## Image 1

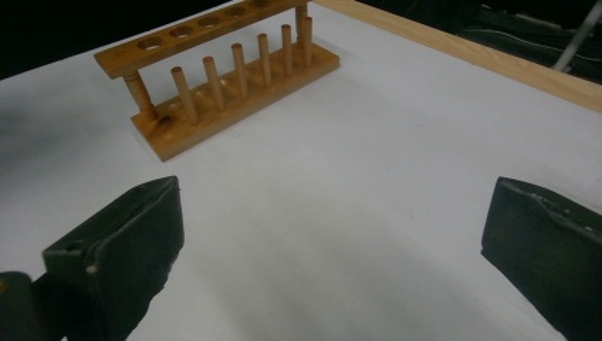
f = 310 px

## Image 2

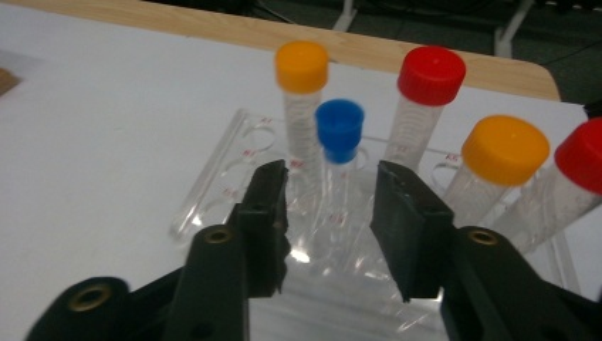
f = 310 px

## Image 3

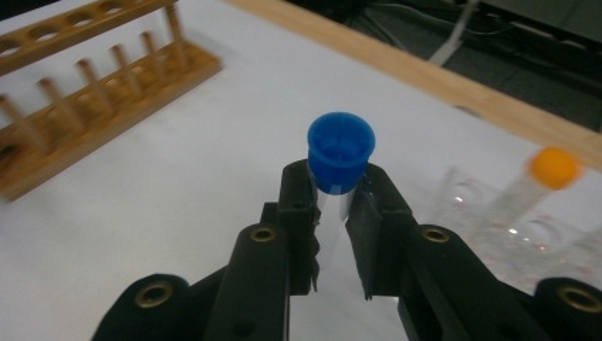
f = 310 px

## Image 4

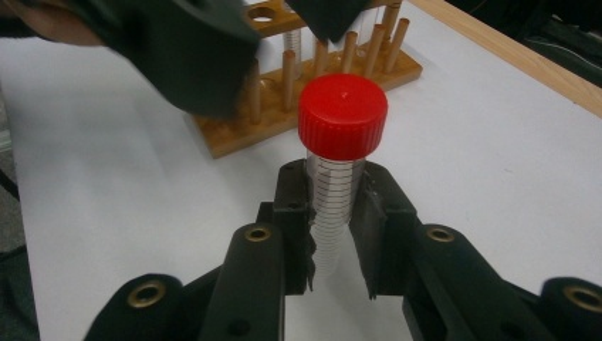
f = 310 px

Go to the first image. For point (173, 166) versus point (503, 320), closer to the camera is point (503, 320).
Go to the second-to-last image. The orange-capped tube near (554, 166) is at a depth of 15.4 cm.
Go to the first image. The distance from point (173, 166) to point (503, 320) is 28.1 cm.
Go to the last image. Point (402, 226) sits 7.5 cm from the camera.
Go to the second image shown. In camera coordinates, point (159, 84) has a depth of 29.8 cm.
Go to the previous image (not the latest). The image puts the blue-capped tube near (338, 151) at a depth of 7.6 cm.
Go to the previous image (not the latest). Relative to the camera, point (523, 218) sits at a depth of 18.8 cm.
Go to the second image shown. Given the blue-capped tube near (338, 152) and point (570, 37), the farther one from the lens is point (570, 37).
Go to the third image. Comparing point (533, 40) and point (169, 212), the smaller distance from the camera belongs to point (169, 212).
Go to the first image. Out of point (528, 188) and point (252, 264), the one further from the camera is point (252, 264).
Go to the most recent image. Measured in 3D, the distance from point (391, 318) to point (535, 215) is 15.2 cm.
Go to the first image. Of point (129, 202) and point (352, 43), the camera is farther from point (352, 43).
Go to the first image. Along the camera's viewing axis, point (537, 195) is 7.3 cm out.
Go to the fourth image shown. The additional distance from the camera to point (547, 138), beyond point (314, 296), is 9.9 cm.
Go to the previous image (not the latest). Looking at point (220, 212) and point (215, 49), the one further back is point (215, 49).
